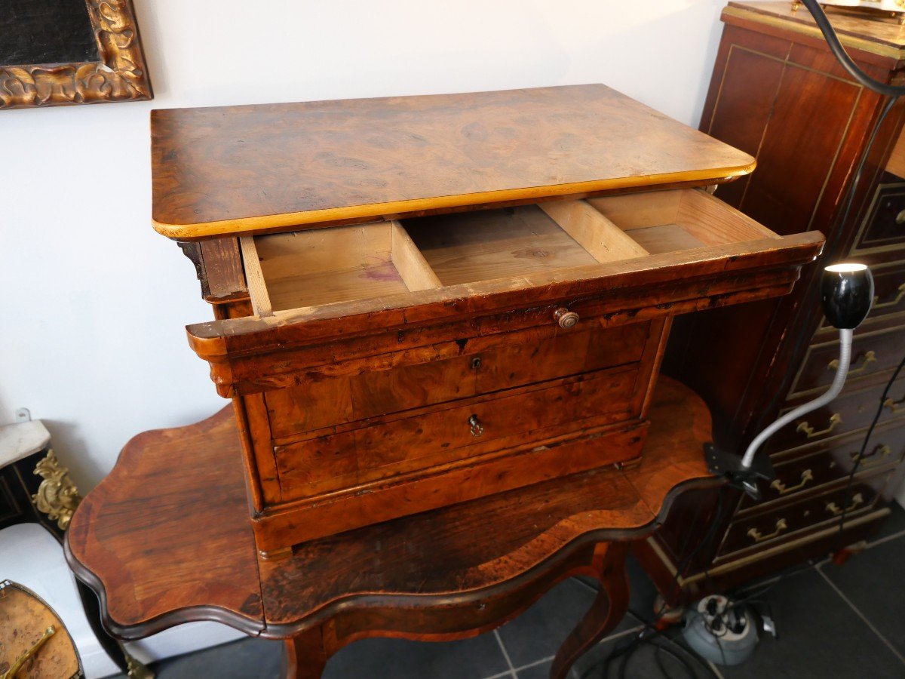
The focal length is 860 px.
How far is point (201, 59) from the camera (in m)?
1.061
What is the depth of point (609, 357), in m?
0.981
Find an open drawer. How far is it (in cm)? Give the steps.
Pixel: (487, 280)
Opposite edges: (188, 330), (817, 235)
Span in pixels = sqrt((817 - 188)^2 + (330 - 235)^2) = 636 px
Real span ≈ 64.7 cm
Distance from the camera = focal length * real span / span in pixels = 860 * 64.7 / 636 = 87.5 cm
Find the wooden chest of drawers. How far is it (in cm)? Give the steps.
Pixel: (447, 285)
Opposite edges: (189, 330), (818, 235)
Span in pixels = sqrt((818 - 189)^2 + (330 - 235)^2) = 636 px
Real span ≈ 68.1 cm
Distance from the camera = focal length * real span / span in pixels = 860 * 68.1 / 636 = 92.1 cm
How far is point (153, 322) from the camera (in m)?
1.218
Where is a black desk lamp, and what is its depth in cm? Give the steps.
Pixel: (842, 316)
Opposite edges: (734, 486), (869, 268)
Span in pixels = sqrt((869 - 734)^2 + (486 - 268)^2) = 256 px
Real span ≈ 28.5 cm
Distance from the camera = focal length * real span / span in pixels = 860 * 28.5 / 256 = 95.7 cm
